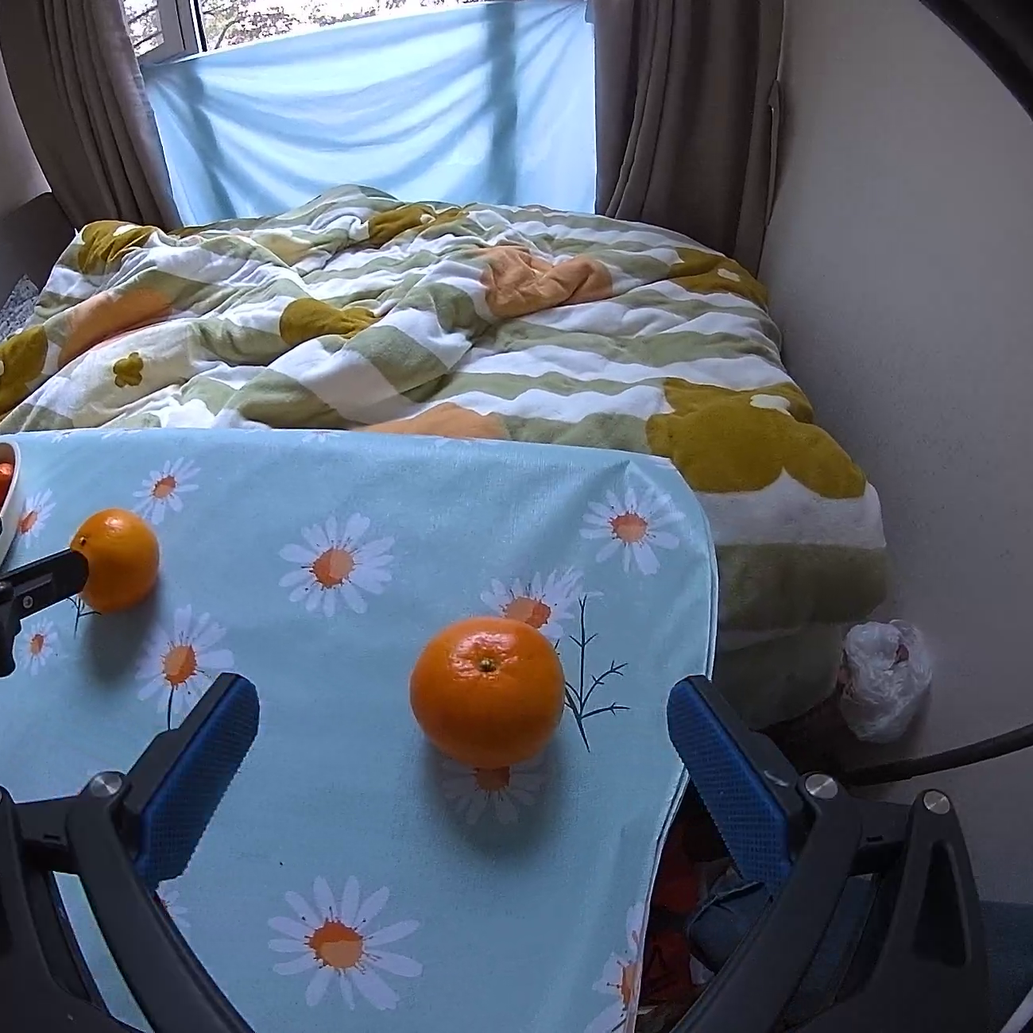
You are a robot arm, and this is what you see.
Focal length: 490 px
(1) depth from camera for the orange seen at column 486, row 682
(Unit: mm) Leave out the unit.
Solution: 159
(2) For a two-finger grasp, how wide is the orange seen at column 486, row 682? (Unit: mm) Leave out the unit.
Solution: 55
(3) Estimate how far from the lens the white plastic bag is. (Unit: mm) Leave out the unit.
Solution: 434
